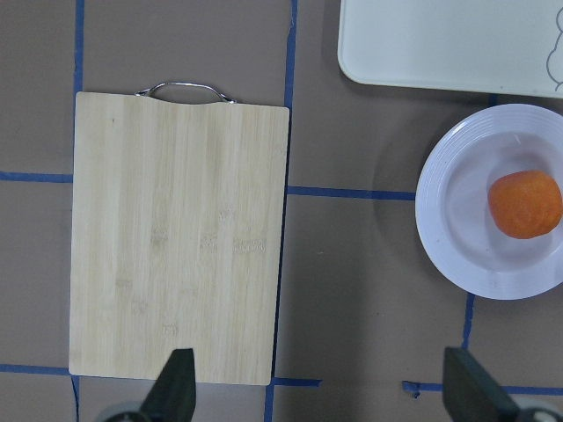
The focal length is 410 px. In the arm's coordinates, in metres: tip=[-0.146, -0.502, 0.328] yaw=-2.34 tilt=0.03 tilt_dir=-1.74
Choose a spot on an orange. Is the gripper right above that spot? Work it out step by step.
Orange: at (524, 198)
Where the gripper would land: (288, 235)
Error right in the picture ≈ 0.245 m
Error up in the picture ≈ 0.046 m
Picture right, in the arm's axes = (cos(yaw), sin(yaw)) = (cos(-2.34), sin(-2.34)) = (-0.696, -0.718)
Picture up, in the arm's axes = (-sin(yaw), cos(yaw)) = (0.718, -0.696)
Move = error right × picture right + error up × picture up = 0.245 × (-0.696, -0.718) + 0.046 × (0.718, -0.696) = (-0.137, -0.208) m
Target = tip + move = (-0.146, -0.502) + (-0.137, -0.208) = (-0.283, -0.710) m
Distance to move = √((-0.137)² + (-0.208)²) = 0.249 m
Lined up (within 0.02 m)? 0.249 ≥ 0.02, so no
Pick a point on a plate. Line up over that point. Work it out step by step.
Plate: at (511, 138)
Where the gripper would land: (288, 235)
Error right in the picture ≈ 0.255 m
Error up in the picture ≈ 0.112 m
Picture right, in the arm's axes = (cos(yaw), sin(yaw)) = (cos(-2.34), sin(-2.34)) = (-0.696, -0.718)
Picture up, in the arm's axes = (-sin(yaw), cos(yaw)) = (0.718, -0.696)
Move = error right × picture right + error up × picture up = 0.255 × (-0.696, -0.718) + 0.112 × (0.718, -0.696) = (-0.097, -0.261) m
Target = tip + move = (-0.146, -0.502) + (-0.097, -0.261) = (-0.243, -0.763) m
Distance to move = √((-0.097)² + (-0.261)²) = 0.278 m
Already lined up (within 0.02 m)? 0.278 ≥ 0.02, so no
